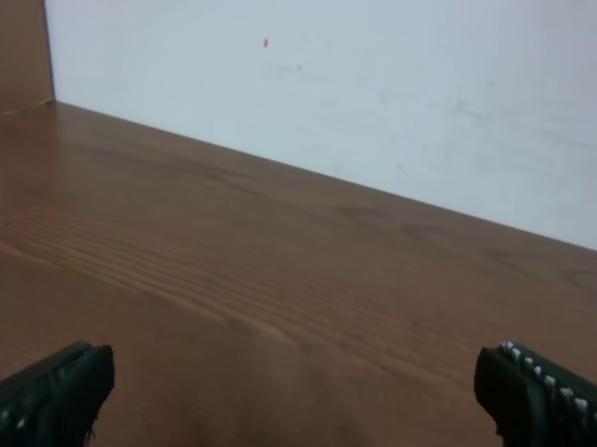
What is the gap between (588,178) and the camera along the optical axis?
54.7 cm

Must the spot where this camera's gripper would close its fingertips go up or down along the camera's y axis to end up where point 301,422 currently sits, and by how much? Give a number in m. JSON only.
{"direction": "down", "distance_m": 0.099}

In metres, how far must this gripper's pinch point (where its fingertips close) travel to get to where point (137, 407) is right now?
0.205

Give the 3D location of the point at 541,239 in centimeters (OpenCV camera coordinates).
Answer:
(35.2, 2.2, 58.2)

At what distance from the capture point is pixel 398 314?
379 mm

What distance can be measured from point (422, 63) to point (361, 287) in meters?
0.316

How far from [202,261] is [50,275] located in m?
0.127

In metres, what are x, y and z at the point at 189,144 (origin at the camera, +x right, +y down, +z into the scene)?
(-0.168, -0.122, 0.623)

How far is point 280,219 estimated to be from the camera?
0.485m

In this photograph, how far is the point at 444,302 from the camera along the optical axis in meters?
0.408

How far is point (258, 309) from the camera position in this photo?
1.142 ft

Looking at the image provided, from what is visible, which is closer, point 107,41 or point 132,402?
point 132,402

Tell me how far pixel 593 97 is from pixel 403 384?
44.8 cm

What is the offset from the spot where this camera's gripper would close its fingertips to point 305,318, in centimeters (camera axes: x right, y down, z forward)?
(0.7, 4.9, 25.5)

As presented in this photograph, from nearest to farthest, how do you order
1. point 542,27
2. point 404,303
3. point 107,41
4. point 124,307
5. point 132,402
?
point 132,402
point 124,307
point 404,303
point 542,27
point 107,41

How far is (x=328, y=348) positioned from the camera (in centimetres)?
32.6

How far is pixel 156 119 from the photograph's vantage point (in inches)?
25.46

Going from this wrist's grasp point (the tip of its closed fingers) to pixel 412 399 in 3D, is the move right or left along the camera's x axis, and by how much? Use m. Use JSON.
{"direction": "right", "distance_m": 0.086}

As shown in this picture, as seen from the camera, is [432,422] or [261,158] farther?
[261,158]

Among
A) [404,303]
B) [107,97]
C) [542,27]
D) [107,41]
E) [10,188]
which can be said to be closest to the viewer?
[404,303]

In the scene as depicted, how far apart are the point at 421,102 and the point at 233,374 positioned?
434mm

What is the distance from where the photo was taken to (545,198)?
571 millimetres

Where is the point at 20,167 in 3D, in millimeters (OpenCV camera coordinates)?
(-328, -67, 472)

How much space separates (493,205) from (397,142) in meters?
0.171

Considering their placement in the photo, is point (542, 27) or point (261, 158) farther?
point (261, 158)

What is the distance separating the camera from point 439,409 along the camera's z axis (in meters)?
0.297

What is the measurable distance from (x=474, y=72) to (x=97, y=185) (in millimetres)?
488
